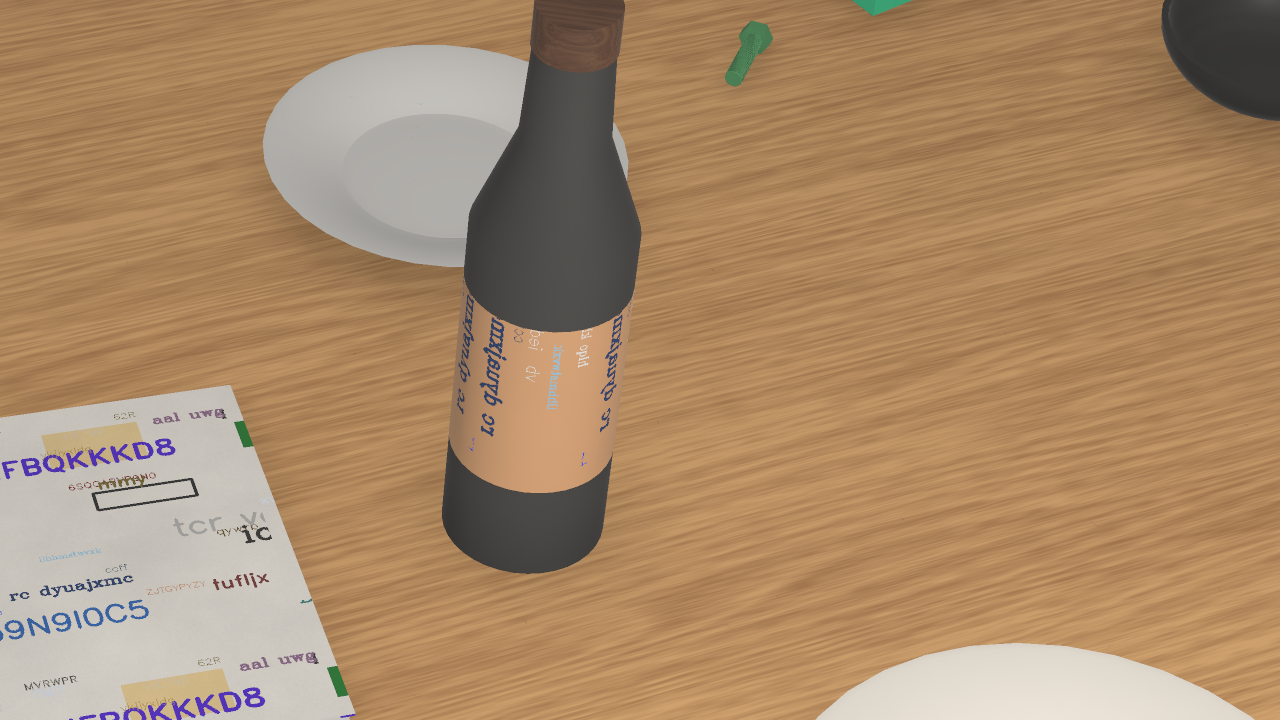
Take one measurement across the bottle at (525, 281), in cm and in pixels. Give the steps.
Actual span ≈ 5.9 cm
Edge pixels: (463, 276), (633, 292)
Span in pixels = sqrt((633 - 463)^2 + (292 - 276)^2) = 171 px
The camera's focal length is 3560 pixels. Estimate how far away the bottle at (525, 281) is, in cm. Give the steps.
Depth = focal length * actual span / span in pixels = 3560 * 5.9 / 171 = 122.8 cm
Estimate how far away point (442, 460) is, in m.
1.337
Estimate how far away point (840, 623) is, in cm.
129.3
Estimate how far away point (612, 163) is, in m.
1.204
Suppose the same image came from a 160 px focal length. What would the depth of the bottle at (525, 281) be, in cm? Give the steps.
Depth = focal length * actual span / span in pixels = 160 * 5.9 / 171 = 5.5 cm
